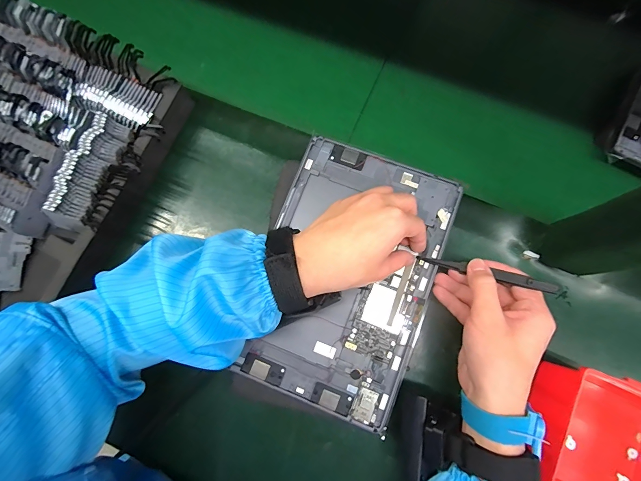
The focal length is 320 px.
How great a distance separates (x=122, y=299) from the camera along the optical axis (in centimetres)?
24.6

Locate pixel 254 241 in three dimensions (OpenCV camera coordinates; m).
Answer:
(-0.051, 0.001, 0.250)

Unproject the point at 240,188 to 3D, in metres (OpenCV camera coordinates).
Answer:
(-0.093, -0.061, 0.375)

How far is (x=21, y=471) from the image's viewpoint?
19.4 cm

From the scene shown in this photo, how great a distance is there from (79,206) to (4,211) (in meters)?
0.07

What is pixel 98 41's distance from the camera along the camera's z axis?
1.181 feet

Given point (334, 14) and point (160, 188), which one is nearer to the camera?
point (160, 188)

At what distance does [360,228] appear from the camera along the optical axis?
0.25m

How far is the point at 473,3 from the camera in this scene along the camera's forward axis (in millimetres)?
580

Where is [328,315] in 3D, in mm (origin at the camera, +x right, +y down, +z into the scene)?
(8, 76, 328)

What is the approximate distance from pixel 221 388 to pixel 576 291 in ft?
1.26

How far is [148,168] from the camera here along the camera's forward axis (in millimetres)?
361

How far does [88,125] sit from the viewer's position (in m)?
0.35

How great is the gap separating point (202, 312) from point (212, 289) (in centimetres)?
1.8

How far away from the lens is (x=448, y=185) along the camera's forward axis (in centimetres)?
33.2

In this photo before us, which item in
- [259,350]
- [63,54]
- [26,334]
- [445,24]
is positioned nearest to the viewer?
[26,334]

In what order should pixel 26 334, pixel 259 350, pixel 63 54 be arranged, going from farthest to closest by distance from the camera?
pixel 63 54, pixel 259 350, pixel 26 334

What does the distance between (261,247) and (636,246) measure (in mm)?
277

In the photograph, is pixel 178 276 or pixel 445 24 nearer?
pixel 178 276

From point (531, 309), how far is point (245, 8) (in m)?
0.72

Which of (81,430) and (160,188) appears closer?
(81,430)

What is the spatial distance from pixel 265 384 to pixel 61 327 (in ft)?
0.57

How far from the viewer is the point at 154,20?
41.6 centimetres
